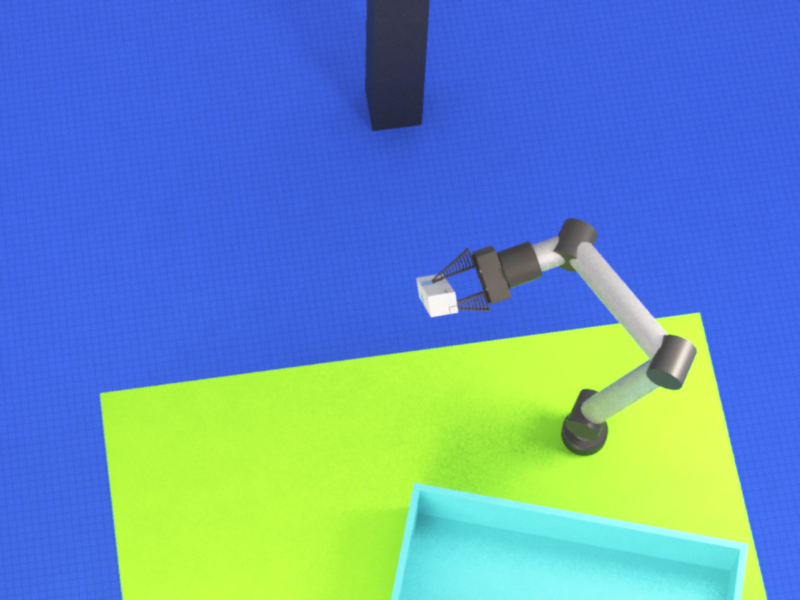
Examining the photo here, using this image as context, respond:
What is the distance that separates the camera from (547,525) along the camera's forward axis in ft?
13.716

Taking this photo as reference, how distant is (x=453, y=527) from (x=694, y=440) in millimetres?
483

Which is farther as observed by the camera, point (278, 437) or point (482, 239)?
point (482, 239)

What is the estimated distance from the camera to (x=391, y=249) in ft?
17.221

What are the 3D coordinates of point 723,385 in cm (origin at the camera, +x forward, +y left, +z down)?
(512.3, -71.2, 18.8)

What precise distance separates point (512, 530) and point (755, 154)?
1.499 m

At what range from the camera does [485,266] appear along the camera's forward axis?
404.4 centimetres

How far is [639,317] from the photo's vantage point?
3939mm

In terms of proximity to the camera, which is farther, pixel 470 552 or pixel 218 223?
pixel 218 223

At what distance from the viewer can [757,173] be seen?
5.354m

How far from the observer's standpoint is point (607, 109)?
213.32 inches

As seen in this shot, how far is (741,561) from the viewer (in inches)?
161.33

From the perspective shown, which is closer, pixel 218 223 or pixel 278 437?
pixel 278 437

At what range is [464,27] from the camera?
18.064ft

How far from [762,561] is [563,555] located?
2.876 ft

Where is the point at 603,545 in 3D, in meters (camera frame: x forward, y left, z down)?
(4.219, -0.369, 0.445)

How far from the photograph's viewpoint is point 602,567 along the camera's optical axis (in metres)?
4.210

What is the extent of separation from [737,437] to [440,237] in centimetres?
80.4

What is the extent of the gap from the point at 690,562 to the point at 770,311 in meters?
1.128

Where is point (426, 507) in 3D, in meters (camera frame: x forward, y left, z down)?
(4.213, -0.048, 0.376)

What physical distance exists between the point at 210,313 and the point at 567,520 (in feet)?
4.291
